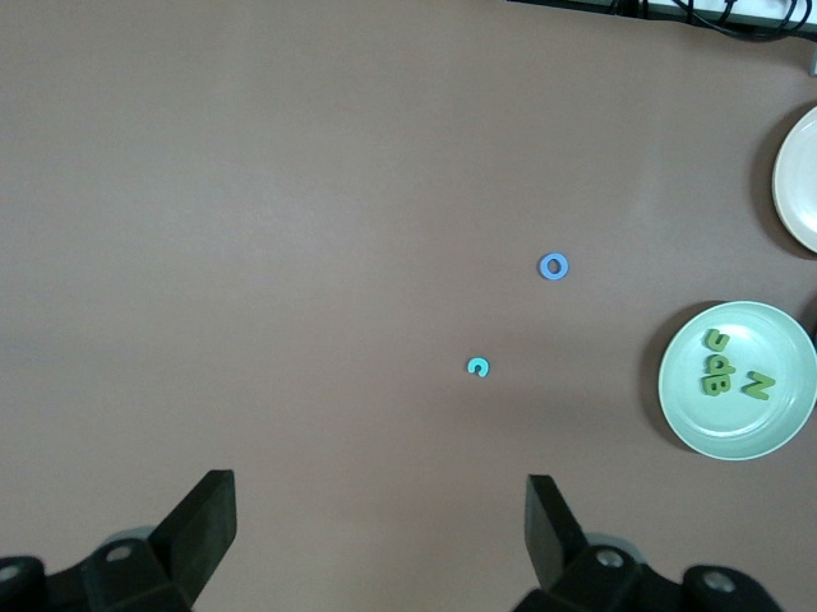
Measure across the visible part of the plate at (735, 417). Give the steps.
Real size ≈ 19.6 cm
Opposite edges: (737, 302), (737, 459)
Size in the image = 459 − 302 = 157 px
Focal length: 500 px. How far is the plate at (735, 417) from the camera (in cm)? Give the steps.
Depth = focal length × real size / size in the image = 500 × 19.6 / 157 = 62.4 cm
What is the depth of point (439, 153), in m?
0.60
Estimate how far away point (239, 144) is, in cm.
59.5
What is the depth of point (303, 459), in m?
0.62
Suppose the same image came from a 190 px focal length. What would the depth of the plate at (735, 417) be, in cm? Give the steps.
Depth = focal length × real size / size in the image = 190 × 19.6 / 157 = 23.7 cm
